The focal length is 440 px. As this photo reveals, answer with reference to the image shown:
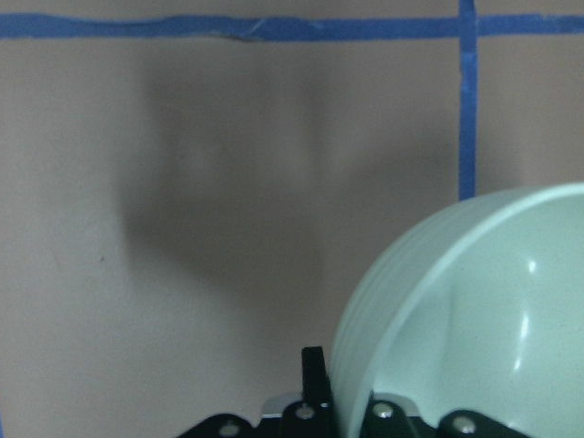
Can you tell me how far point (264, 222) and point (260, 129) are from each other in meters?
0.044

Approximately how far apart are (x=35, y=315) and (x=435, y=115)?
0.212 meters

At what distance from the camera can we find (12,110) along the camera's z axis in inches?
7.05

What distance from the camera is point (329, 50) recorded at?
204mm

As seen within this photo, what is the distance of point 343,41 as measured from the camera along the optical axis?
20.5 cm

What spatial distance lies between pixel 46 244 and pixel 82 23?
9.4 centimetres

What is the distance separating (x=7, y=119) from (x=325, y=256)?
152 mm

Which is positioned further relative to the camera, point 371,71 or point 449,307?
point 371,71

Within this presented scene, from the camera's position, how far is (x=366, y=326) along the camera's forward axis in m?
0.126

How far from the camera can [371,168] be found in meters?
0.219

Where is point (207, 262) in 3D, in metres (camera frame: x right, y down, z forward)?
(-0.040, 0.020, 0.207)

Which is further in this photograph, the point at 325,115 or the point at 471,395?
the point at 325,115

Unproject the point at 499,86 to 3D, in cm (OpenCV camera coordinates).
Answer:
(10.9, -7.0, 22.8)

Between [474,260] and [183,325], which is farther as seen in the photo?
[183,325]

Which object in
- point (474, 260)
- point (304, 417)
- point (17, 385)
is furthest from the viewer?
point (17, 385)

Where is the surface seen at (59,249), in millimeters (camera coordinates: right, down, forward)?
(-101, 14, 191)

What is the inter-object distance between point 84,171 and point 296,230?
98mm

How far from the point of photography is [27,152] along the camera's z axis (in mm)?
183

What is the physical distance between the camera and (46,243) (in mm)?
190

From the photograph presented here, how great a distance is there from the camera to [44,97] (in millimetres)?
181

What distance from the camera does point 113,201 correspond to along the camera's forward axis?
193 mm

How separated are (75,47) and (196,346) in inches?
5.64

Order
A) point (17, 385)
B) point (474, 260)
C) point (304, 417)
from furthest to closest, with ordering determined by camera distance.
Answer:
point (17, 385)
point (474, 260)
point (304, 417)
